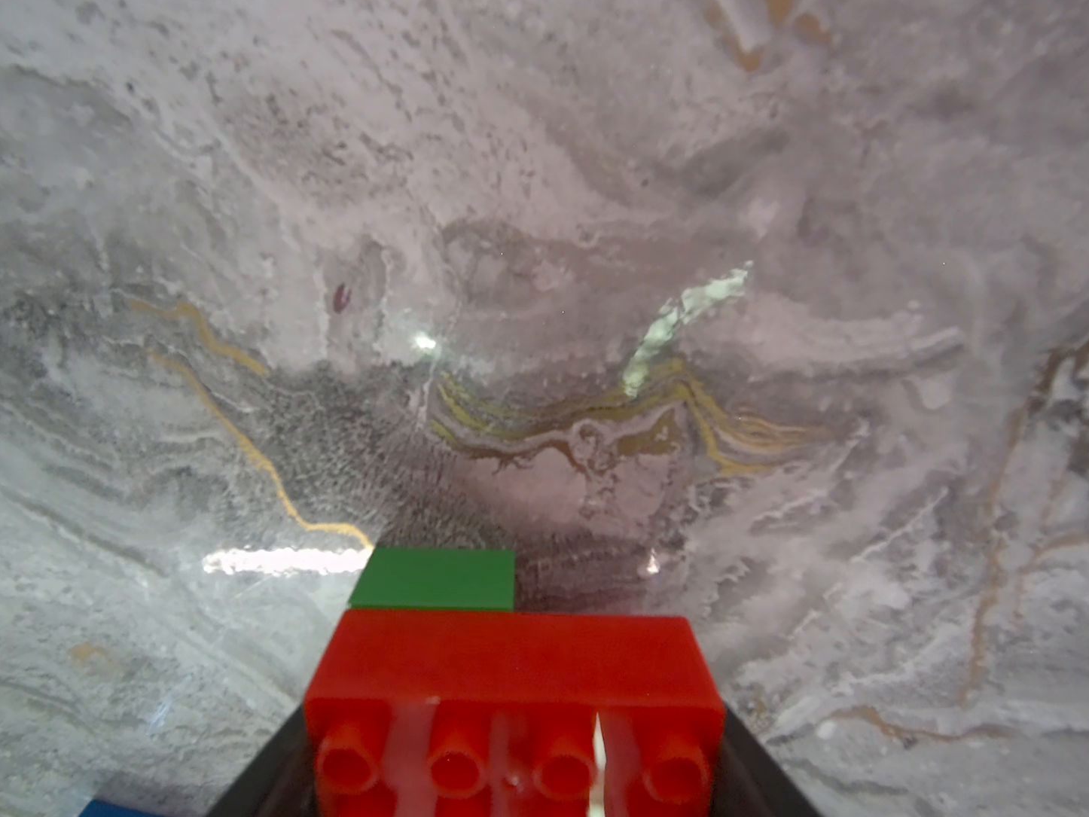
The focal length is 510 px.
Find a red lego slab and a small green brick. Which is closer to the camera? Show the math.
Red lego slab: at (517, 740), depth ≈ 7.7 cm
Small green brick: at (412, 577), depth ≈ 10.2 cm
Comparison: 7.7 < 10.2
Answer: red lego slab
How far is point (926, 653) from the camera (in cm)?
11.9
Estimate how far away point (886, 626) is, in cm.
11.7
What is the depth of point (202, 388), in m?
0.104
